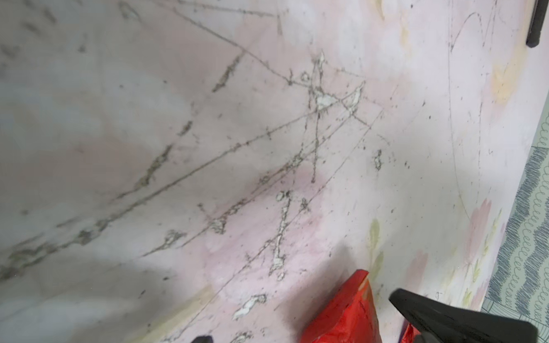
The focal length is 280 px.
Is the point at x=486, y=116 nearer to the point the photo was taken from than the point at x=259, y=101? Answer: no
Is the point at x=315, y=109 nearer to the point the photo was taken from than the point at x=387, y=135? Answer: yes
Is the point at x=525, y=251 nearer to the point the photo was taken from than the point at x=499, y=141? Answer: no
